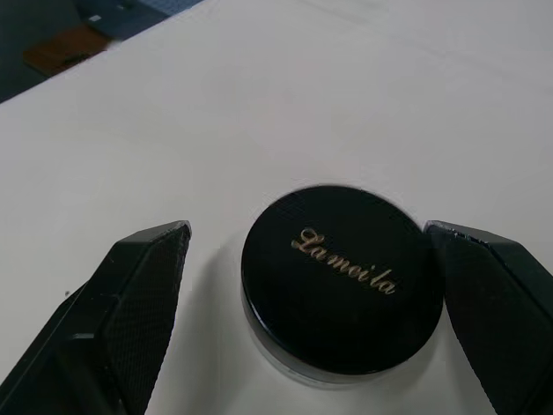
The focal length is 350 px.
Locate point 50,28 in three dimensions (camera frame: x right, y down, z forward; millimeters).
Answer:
(-571, -451, 864)

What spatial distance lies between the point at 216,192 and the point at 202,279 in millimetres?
33

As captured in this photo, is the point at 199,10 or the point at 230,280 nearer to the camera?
the point at 230,280

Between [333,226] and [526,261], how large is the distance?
0.135 ft

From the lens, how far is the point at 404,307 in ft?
0.268

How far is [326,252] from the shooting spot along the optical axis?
3.42 inches

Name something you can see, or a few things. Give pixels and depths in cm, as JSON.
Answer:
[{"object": "black-lidded compact", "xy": [341, 278], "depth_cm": 8.4}]

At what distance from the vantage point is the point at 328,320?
0.079 m

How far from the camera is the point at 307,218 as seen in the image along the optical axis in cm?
8.9

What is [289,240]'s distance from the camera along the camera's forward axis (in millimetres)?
87

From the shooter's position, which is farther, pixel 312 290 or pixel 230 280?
pixel 230 280

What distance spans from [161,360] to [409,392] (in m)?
0.064

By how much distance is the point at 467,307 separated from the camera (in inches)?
3.04

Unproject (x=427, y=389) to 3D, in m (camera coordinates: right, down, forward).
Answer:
(0.040, 0.048, 0.091)

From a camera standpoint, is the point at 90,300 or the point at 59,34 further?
the point at 59,34

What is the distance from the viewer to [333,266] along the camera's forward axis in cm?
8.5

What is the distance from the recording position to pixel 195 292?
107 millimetres

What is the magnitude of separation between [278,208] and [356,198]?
22 millimetres
